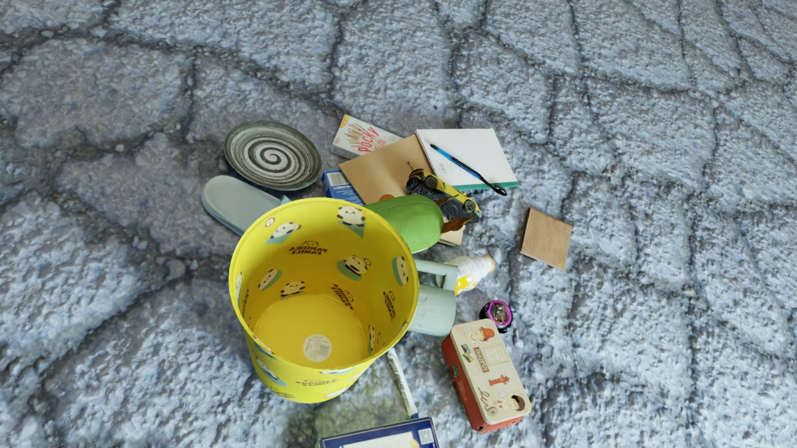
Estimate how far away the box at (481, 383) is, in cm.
94.1
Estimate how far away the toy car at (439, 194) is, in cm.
105.8
